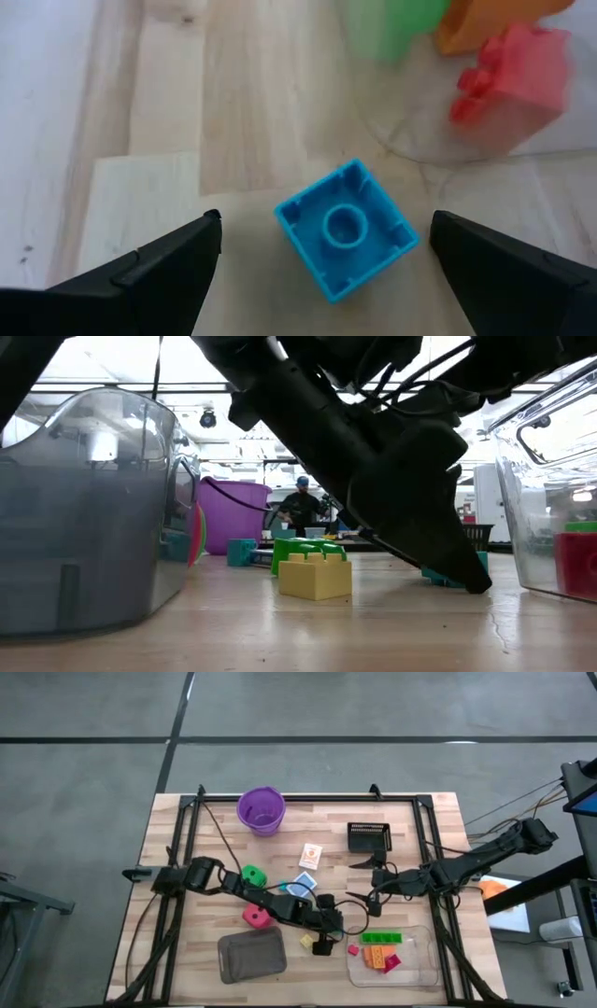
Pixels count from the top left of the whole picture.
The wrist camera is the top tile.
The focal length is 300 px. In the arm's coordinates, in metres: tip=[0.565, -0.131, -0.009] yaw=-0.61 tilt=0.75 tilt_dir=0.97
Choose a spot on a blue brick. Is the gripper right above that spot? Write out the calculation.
Blue brick: at (347, 227)
Where the gripper would land: (329, 223)
Offset right in the picture: about 0.005 m
Offset up in the picture: about -0.004 m
Picture right, in the arm's axes = (cos(yaw), sin(yaw)) = (cos(-0.61), sin(-0.61)) = (0.820, -0.573)
Picture up, in the arm's axes = (-sin(yaw), cos(yaw)) = (0.573, 0.820)
Move = offset right * picture right + offset up * picture up = 0.005 * (0.820, -0.573) + (-0.004) * (0.573, 0.820) = (0.002, -0.006) m
Goal = tip + move = (0.565, -0.131) + (0.002, -0.006) = (0.567, -0.137) m
Distance to move = sqrt(0.002^2 + (-0.006)^2) = 0.006 m
Lined up (within 0.02 m)? 0.006 < 0.02, so yes
